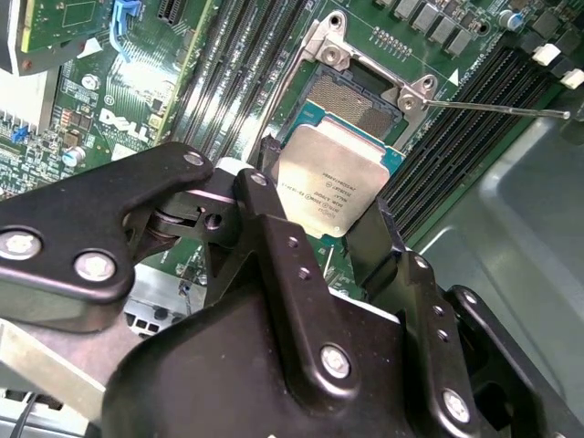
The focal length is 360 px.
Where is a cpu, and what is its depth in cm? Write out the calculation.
Location: (332, 179)
Opposite edges: (281, 150), (371, 202)
Apparent size = sqrt((371 - 281)**2 + (202 - 150)**2) = 104 px
Real size ~ 4.3 cm
Depth = focal length * real size / apparent size = 360 * 4.3 / 104 = 14.9 cm
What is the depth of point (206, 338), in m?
0.061
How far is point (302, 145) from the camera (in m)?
0.137
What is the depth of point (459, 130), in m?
0.191
